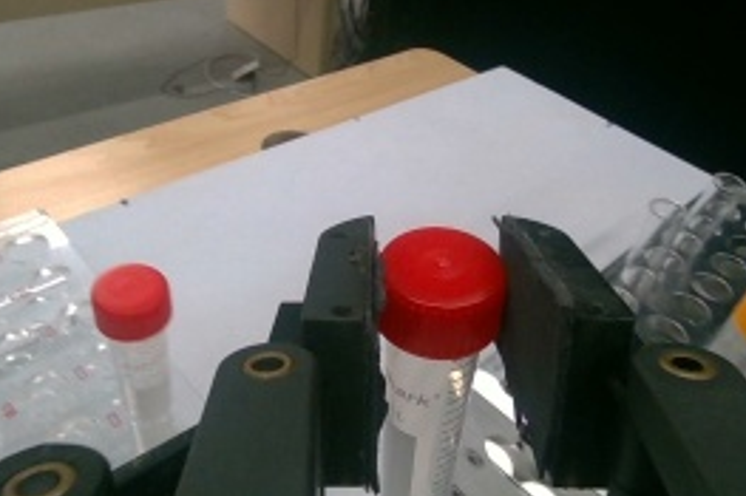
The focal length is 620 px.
Q: Set the gripper width for the red screw cap at (443, 267): how wide is it, in millimetres? Answer in JSON.
A: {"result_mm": 18}
